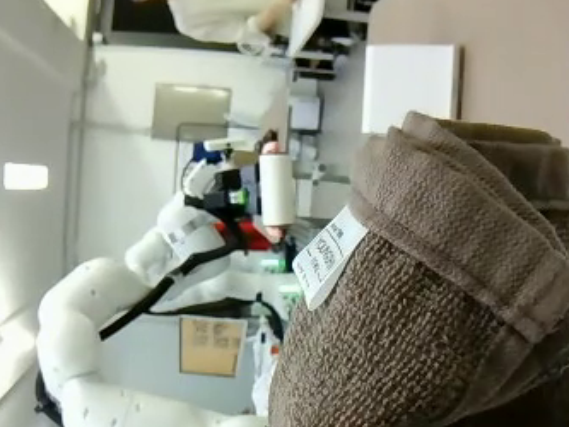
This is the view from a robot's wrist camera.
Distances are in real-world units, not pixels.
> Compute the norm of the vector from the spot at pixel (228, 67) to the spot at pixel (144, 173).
about 48.2 inches
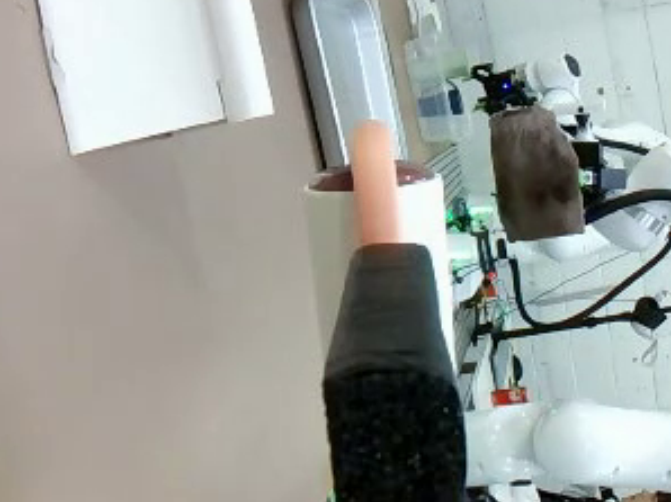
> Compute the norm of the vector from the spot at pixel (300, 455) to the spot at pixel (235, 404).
about 4.8 inches
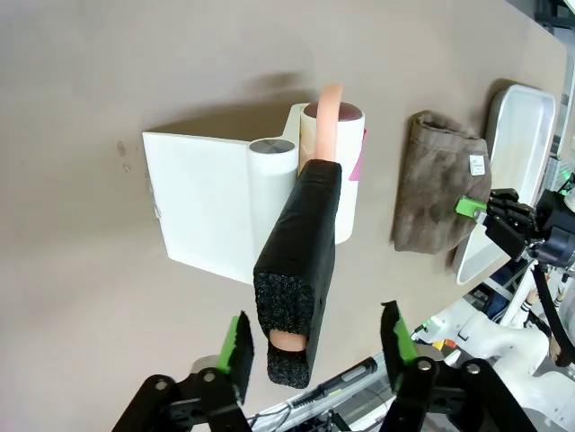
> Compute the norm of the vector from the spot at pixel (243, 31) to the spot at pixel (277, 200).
about 5.1 inches
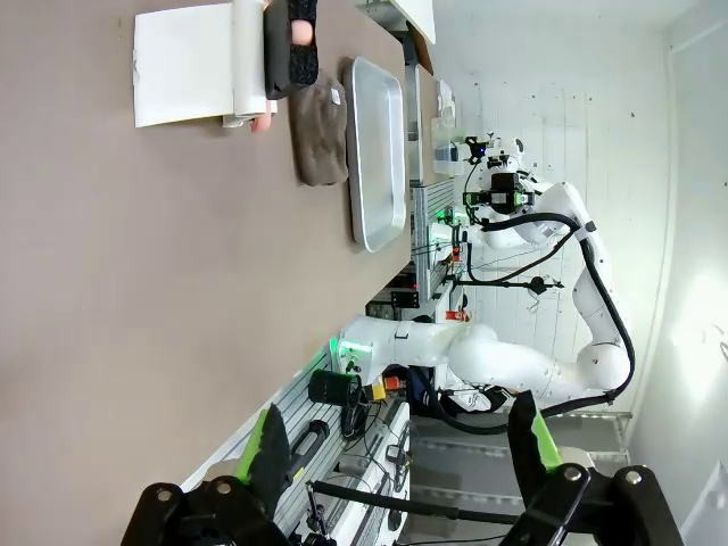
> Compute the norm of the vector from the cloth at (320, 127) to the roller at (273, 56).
about 11.2 inches
